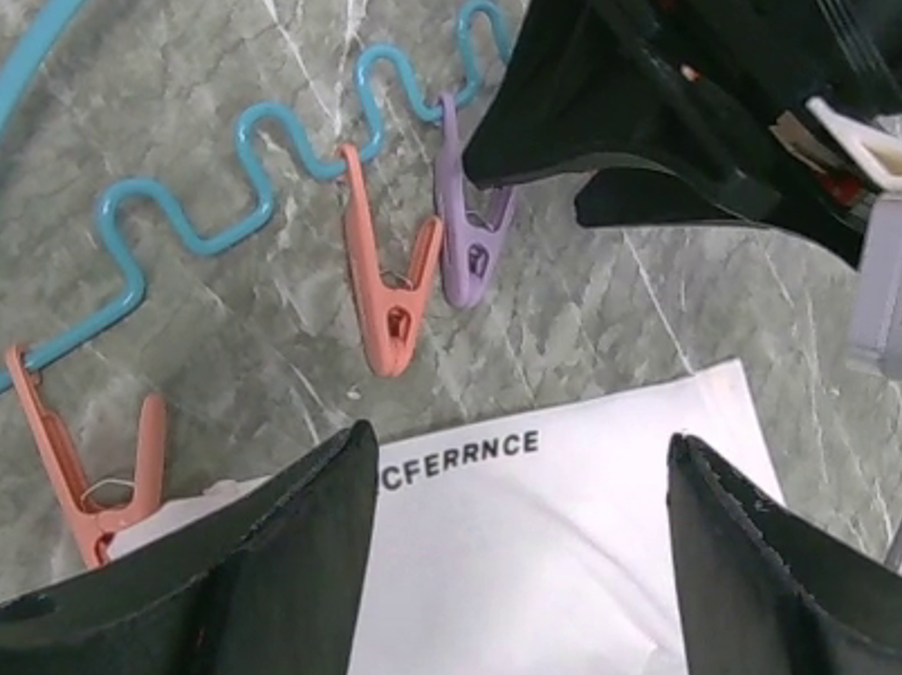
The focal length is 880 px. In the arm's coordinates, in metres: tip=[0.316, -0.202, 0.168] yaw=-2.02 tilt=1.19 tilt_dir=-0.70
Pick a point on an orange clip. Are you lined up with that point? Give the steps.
Orange clip: at (93, 521)
Spot straight below the gripper: (279, 499)
Error right in the picture ≈ -0.053 m
Error up in the picture ≈ -0.010 m
Picture right, in the arm's axes = (cos(yaw), sin(yaw)) = (cos(-2.02), sin(-2.02)) = (-0.434, -0.901)
Picture up, in the arm's axes = (-sin(yaw), cos(yaw)) = (0.901, -0.434)
Move = error right × picture right + error up × picture up = -0.053 × (-0.434, -0.901) + (-0.010) × (0.901, -0.434) = (0.014, 0.052) m
Goal = tip + move = (0.316, -0.202) + (0.014, 0.052) = (0.330, -0.150) m
Distance to move = √(0.014² + 0.052²) = 0.054 m
Lined up (within 0.02 m)? 0.054 ≥ 0.02, so no
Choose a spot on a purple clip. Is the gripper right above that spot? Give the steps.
Purple clip: at (472, 238)
Spot straight below the gripper: (279, 499)
Error right in the picture ≈ 0.057 m
Error up in the picture ≈ 0.094 m
Picture right, in the arm's axes = (cos(yaw), sin(yaw)) = (cos(-2.02), sin(-2.02)) = (-0.434, -0.901)
Picture up, in the arm's axes = (-sin(yaw), cos(yaw)) = (0.901, -0.434)
Move = error right × picture right + error up × picture up = 0.057 × (-0.434, -0.901) + 0.094 × (0.901, -0.434) = (0.060, -0.092) m
Goal = tip + move = (0.316, -0.202) + (0.060, -0.092) = (0.376, -0.294) m
Distance to move = √(0.060² + (-0.092)²) = 0.110 m
Lined up (within 0.02 m)? 0.110 ≥ 0.02, so no
